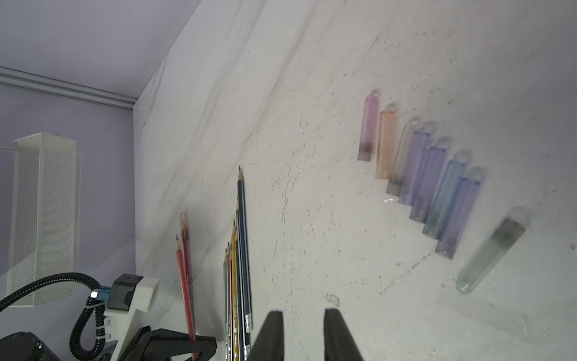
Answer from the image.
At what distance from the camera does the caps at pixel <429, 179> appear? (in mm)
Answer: ~160 millimeters.
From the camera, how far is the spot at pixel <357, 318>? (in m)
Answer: ~0.199 meters.
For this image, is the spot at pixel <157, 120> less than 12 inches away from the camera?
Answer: Nope.
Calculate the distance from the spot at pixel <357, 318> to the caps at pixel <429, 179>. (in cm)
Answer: ~11.8 centimeters.
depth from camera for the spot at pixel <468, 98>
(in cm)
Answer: ~14.7 centimeters.
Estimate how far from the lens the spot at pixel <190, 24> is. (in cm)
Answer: ~46.7 centimeters.
